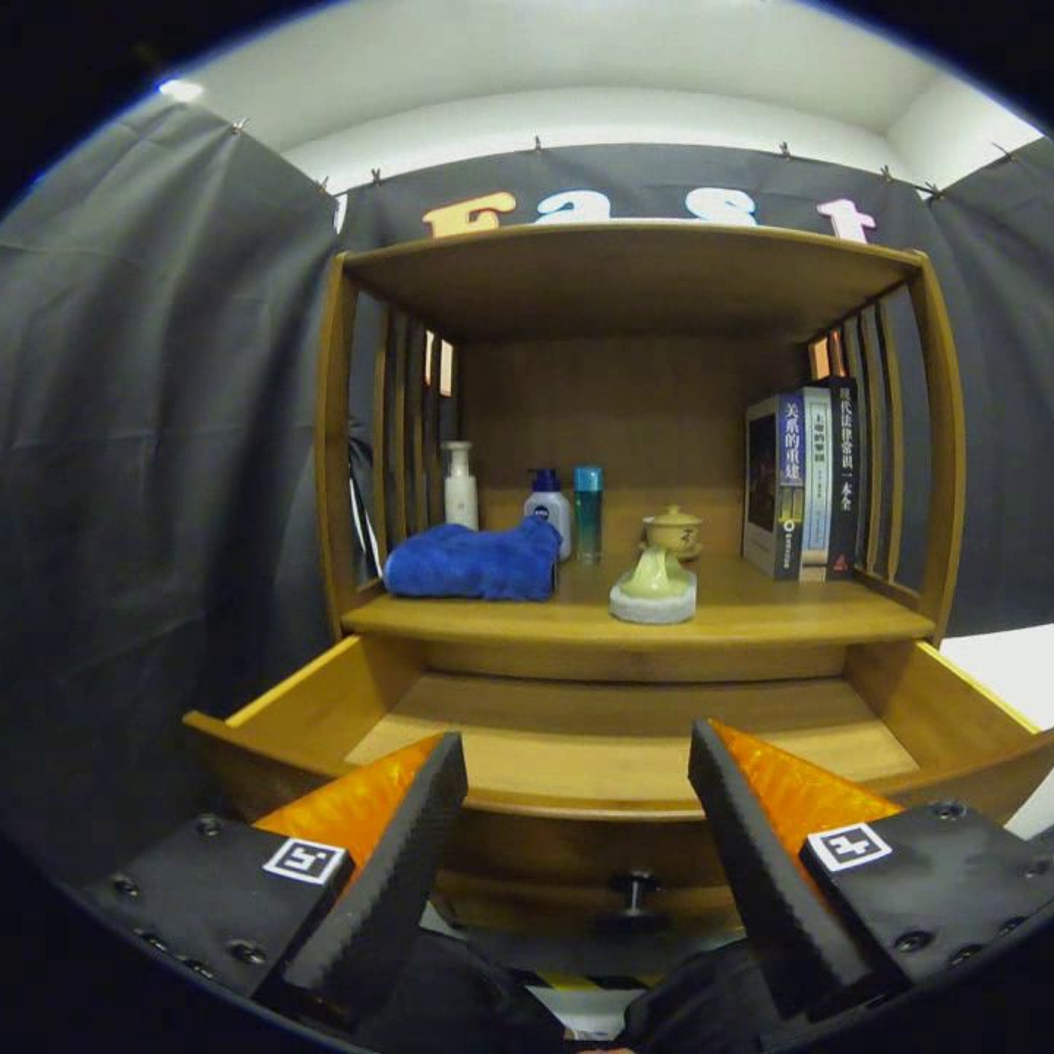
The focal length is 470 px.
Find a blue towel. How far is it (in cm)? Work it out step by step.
Location: (460, 561)
Endpoints: (388, 558), (557, 558)
Size in pixels = 557 - 388 = 169 px
True size ≈ 17.4 cm
Depth = focal length × true size / size in pixels = 470 × 17.4 / 169 = 48.4 cm
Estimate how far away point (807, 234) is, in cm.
30.8
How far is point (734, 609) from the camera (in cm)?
43.9
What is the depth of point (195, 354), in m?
0.640
